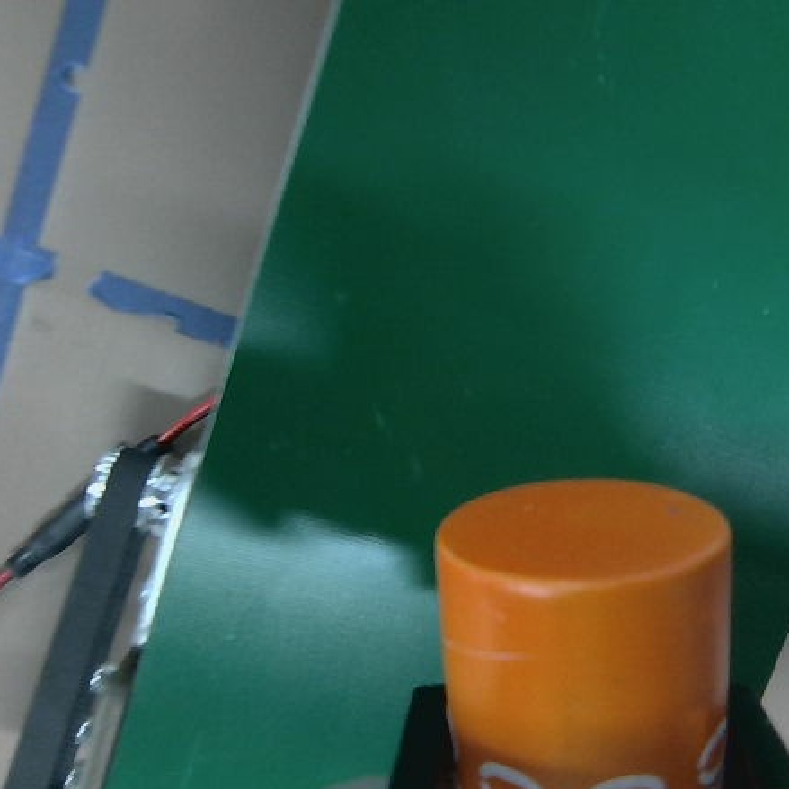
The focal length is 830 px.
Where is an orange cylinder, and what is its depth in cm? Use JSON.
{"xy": [585, 588], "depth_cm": 11.2}
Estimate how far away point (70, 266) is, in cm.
23.7
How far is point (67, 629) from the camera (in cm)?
20.7
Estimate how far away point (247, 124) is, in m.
0.23
